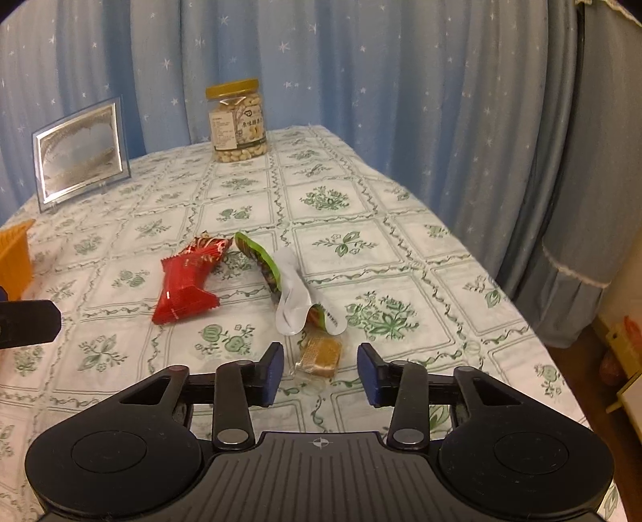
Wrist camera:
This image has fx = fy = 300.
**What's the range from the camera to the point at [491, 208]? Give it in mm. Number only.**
1016

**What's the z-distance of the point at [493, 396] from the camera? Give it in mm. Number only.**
70

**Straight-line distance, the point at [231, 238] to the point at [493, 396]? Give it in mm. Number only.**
260

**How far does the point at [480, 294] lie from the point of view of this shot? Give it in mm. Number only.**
205

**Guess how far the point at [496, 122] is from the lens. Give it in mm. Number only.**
817

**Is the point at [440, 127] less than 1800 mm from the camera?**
Yes

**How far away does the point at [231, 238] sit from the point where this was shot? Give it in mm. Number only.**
281

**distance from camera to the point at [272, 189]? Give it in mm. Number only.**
354

